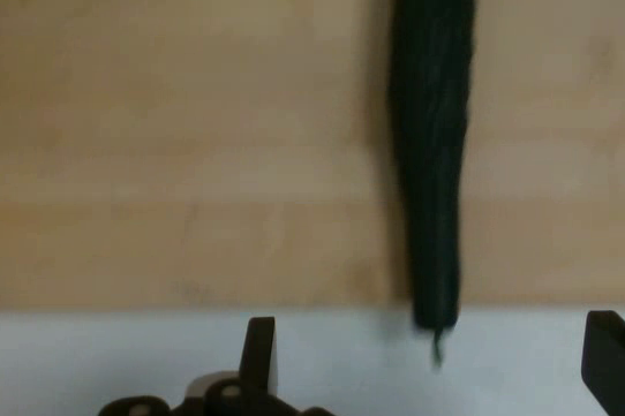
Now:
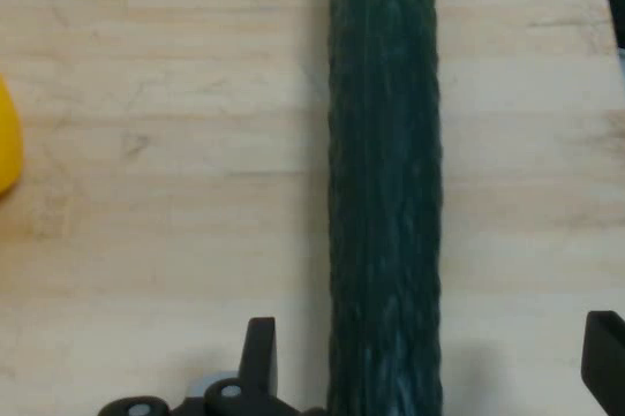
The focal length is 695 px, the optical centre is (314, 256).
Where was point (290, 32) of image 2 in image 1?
out of view
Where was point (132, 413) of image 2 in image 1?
on the gripper
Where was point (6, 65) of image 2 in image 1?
out of view
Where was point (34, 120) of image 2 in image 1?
out of view
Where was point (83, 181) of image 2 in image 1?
out of view
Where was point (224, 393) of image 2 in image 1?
on the gripper
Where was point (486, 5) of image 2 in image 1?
out of view
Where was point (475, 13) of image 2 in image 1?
out of view
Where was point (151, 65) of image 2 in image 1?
out of view
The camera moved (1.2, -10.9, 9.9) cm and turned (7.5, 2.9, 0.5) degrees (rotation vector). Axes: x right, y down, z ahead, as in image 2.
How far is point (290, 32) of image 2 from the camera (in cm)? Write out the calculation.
In image 1: out of view, so can't triangulate
Depth by eye ~ 28.6 cm
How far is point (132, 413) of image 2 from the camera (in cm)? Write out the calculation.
In image 1: it moves with the camera, so can't triangulate
Depth by eye ~ 12.8 cm
